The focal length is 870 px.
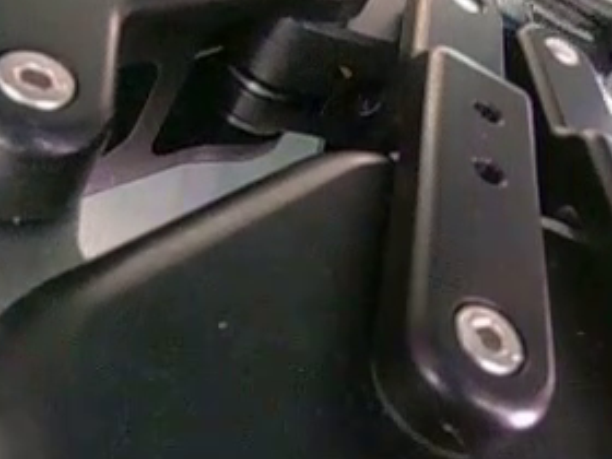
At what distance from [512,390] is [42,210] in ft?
0.130

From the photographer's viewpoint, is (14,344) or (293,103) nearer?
(14,344)

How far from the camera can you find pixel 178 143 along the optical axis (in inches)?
4.14

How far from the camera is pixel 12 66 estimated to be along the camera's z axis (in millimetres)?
69

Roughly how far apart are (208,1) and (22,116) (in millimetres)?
30

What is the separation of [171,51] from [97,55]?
1.9 centimetres

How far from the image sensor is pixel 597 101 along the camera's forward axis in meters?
0.108

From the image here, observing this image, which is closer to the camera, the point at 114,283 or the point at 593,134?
the point at 114,283

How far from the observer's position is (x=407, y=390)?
6.1 centimetres

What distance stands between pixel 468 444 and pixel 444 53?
4.6 centimetres

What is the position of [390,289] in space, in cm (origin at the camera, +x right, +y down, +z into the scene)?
(0.7, 0.5, 6.7)

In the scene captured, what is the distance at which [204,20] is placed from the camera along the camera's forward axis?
0.092 m

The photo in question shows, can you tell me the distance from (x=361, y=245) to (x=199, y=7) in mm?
32

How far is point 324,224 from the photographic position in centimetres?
7.4

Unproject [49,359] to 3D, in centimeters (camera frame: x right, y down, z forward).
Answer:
(-1.6, 0.8, 5.5)

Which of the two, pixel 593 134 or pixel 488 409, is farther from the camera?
pixel 593 134

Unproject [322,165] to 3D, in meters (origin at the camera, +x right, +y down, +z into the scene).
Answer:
(0.002, -0.006, 0.082)

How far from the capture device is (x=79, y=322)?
0.189 feet

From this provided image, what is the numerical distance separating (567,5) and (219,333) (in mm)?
139

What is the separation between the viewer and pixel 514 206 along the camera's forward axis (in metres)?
0.078

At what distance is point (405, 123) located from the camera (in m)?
0.086
